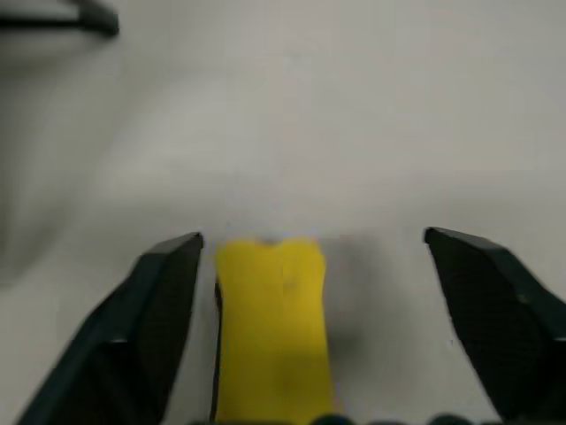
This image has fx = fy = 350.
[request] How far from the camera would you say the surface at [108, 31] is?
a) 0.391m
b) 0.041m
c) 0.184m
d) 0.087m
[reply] c
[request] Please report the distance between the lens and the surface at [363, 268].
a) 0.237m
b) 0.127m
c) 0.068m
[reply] b
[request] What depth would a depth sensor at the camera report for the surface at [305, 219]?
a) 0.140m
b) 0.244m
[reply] a
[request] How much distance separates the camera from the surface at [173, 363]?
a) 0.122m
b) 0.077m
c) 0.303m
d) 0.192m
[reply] b
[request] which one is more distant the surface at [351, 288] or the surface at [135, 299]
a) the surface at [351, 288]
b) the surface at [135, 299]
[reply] a
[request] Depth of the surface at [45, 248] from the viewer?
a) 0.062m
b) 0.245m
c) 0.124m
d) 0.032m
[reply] c
